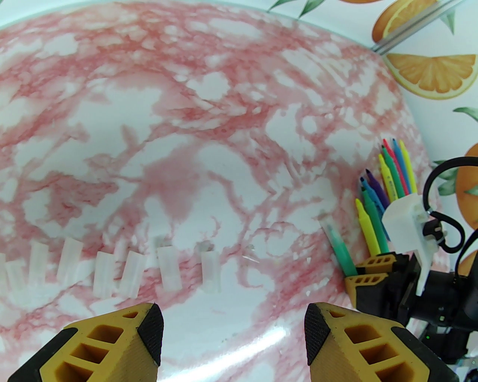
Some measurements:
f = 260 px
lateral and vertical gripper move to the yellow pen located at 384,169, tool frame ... right by 26.5 cm / down by 4.6 cm
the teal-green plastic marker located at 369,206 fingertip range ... 29.5 cm
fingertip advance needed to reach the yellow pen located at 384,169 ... 26.4 cm
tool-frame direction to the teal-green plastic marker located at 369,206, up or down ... down
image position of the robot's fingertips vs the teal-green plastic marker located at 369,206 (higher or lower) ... lower
